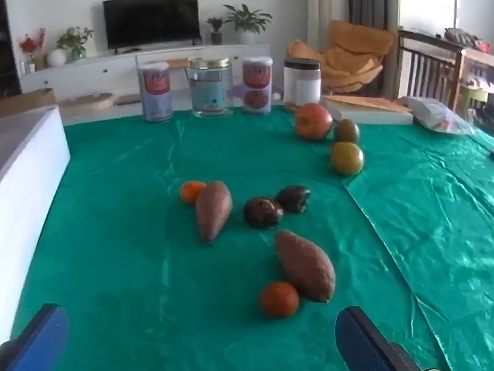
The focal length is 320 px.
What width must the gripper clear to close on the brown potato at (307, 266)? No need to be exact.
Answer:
39 millimetres wide.
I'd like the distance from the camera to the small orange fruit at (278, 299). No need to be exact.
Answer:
The small orange fruit at (278, 299) sits about 245 millimetres away.
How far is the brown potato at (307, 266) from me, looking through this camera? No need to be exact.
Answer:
The depth is 256 millimetres.
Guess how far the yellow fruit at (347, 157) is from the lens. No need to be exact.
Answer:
Around 421 millimetres.
